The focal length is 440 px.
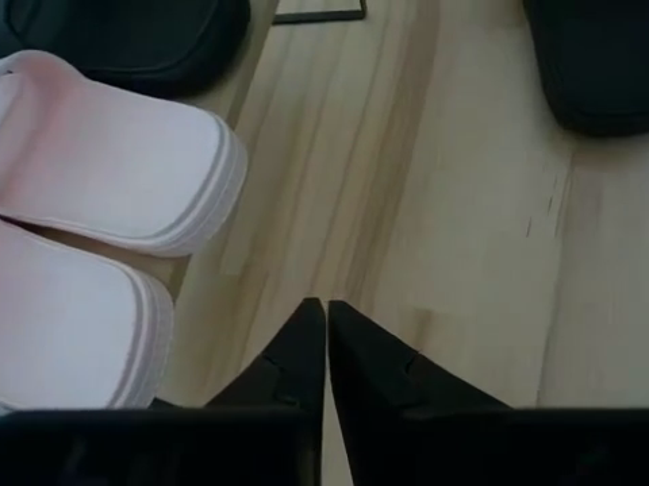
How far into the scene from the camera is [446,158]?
0.358 meters

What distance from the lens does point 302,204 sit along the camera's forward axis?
14.94 inches

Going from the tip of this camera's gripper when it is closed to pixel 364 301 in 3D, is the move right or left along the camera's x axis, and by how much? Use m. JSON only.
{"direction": "right", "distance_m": 0.029}

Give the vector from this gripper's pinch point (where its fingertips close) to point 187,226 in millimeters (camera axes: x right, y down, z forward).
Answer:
(-62, -28, 84)

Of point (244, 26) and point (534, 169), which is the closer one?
point (244, 26)

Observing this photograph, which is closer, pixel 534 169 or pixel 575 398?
pixel 575 398

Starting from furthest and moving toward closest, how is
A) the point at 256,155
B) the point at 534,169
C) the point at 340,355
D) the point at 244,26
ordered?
the point at 256,155, the point at 534,169, the point at 244,26, the point at 340,355

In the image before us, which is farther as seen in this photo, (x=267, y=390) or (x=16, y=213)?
(x=16, y=213)

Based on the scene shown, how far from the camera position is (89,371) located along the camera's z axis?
17.9 cm

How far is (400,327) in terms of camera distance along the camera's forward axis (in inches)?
12.75

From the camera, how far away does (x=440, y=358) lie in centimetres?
31.0

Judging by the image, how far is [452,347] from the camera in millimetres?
310

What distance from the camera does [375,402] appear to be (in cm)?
6.8

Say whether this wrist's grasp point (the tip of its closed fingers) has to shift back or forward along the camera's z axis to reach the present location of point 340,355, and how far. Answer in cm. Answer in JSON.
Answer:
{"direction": "back", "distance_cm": 2.3}

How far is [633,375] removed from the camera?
279 mm

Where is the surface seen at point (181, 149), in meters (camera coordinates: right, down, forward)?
(-0.067, -0.044, 0.201)

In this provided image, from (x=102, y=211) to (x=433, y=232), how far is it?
0.234 meters

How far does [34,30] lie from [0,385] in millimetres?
213

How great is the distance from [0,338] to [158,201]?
0.109 meters

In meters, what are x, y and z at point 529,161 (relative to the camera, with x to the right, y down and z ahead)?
(0.151, -0.061, 0.338)

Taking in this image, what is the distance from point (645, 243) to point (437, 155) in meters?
0.150

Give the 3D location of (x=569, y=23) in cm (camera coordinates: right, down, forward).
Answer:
(17.6, -15.9, 33.2)

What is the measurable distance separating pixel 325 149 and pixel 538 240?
0.607 feet

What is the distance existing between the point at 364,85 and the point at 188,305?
0.253 meters

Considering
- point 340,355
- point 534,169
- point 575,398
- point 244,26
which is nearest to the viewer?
point 340,355

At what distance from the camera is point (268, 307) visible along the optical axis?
35.6 centimetres

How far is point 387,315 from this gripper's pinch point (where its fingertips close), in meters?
0.227
